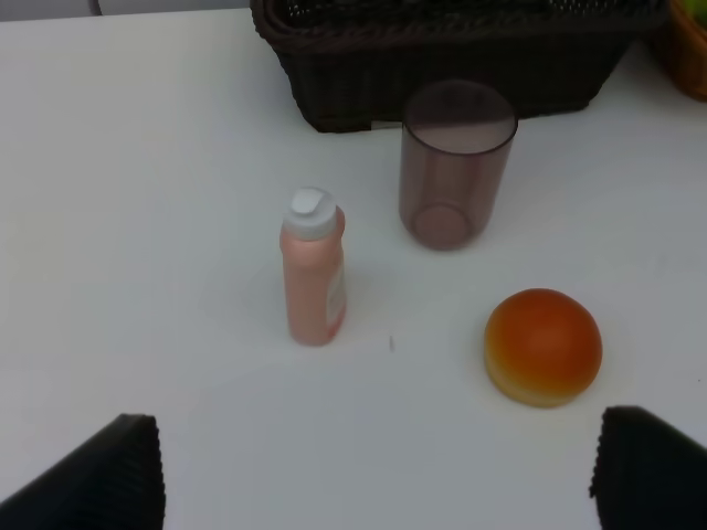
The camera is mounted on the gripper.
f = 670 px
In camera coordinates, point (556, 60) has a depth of 491 millimeters.
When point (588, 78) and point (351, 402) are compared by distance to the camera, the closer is point (351, 402).
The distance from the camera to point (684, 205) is 497 millimeters.
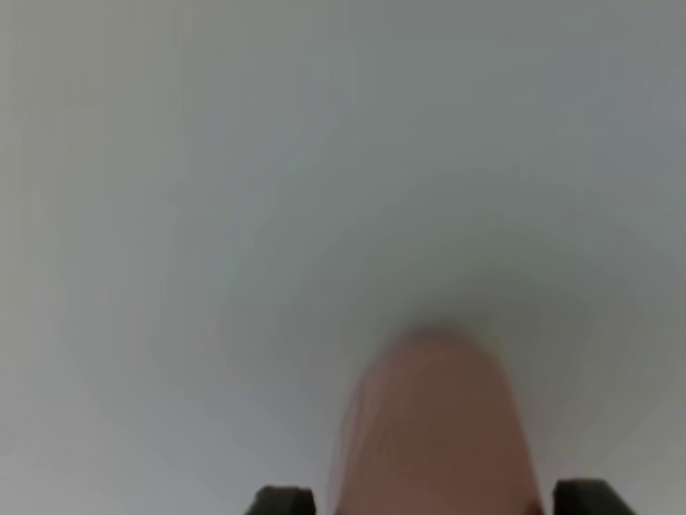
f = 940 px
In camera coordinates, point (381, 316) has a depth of 176 millimeters.
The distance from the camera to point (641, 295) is 171 millimeters.
